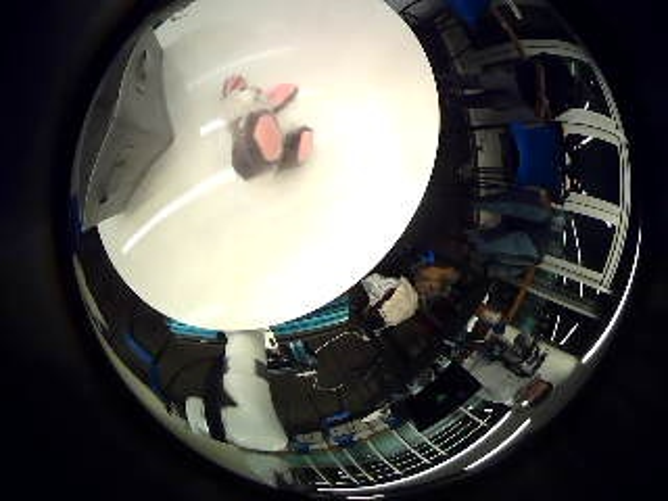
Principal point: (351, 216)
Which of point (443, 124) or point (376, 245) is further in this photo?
point (443, 124)

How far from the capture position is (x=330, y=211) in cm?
28.5

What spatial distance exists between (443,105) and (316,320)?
2.135 m

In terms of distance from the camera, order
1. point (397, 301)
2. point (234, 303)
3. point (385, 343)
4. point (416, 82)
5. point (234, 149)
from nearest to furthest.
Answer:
point (234, 149) → point (234, 303) → point (416, 82) → point (397, 301) → point (385, 343)

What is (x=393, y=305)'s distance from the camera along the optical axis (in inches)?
40.35

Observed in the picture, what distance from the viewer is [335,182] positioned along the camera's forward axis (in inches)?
10.93

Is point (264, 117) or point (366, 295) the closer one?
point (264, 117)

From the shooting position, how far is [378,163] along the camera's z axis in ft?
1.013

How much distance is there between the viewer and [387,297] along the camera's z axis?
103.5cm

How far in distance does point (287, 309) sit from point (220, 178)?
11.02 inches

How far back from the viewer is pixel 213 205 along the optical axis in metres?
0.195

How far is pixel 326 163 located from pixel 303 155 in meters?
0.053

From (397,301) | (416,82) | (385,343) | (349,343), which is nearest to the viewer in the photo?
(416,82)

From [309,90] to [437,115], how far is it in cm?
33.9

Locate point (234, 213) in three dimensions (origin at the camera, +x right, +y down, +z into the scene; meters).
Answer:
(-0.195, 0.002, 0.214)

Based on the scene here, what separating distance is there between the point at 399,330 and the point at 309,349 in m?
1.386

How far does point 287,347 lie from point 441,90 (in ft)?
8.050

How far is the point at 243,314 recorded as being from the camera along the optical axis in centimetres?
23.7

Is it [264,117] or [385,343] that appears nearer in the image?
[264,117]

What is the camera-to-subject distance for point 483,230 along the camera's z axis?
3.407ft

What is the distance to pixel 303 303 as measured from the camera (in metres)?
0.292

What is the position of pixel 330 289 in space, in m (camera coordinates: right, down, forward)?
(-0.053, 0.164, 0.313)

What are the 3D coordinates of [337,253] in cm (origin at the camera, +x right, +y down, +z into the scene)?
(-3.6, 8.1, 30.5)
